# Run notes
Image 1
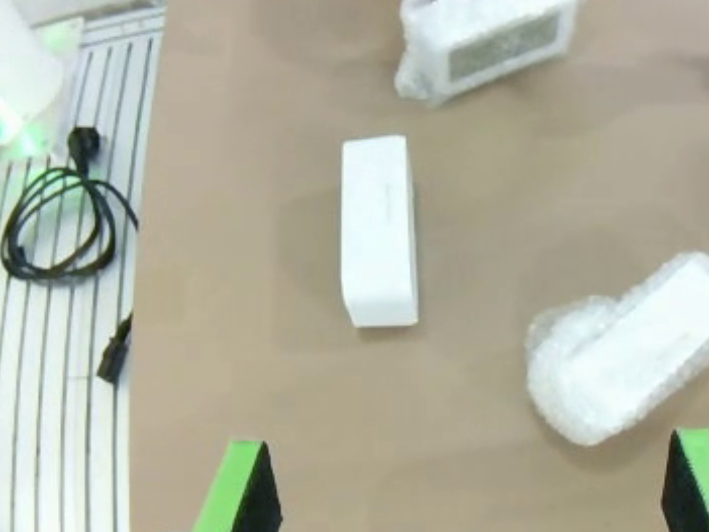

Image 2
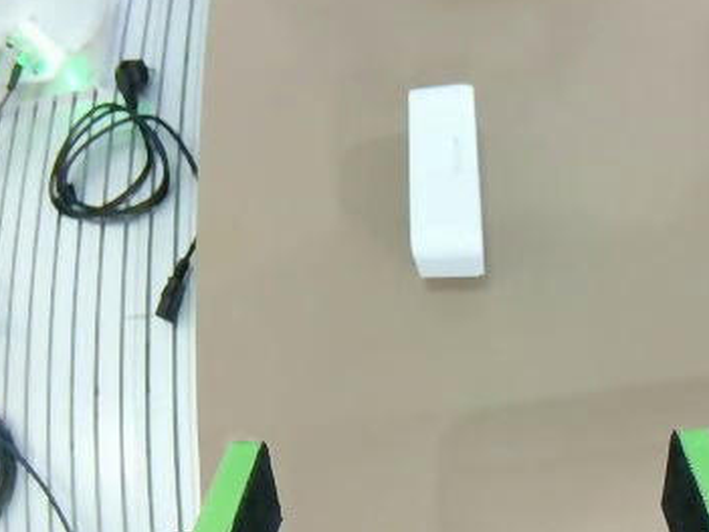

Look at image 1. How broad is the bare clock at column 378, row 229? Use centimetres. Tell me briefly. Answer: The bare clock at column 378, row 229: about 5.1 centimeters.
